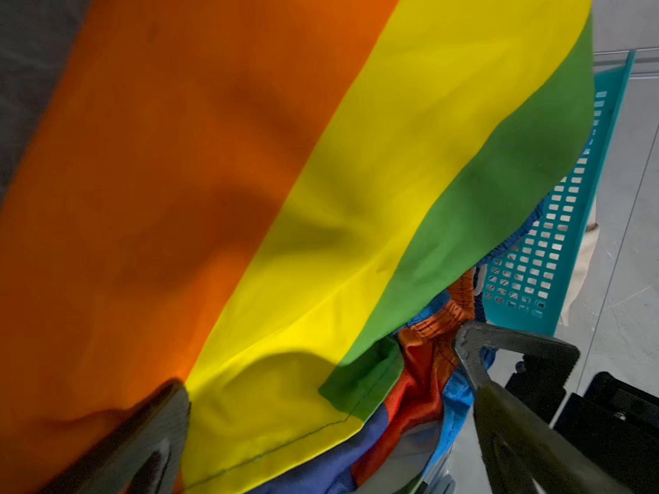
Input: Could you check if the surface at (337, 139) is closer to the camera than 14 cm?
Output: yes
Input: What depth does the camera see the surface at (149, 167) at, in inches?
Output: around 2.6 in
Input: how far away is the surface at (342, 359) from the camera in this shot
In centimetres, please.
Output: around 13.9 cm
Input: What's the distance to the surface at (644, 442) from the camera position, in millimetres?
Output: around 138 mm
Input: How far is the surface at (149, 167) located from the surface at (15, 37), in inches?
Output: around 1.2 in
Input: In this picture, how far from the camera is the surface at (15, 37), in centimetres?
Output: around 5.7 cm
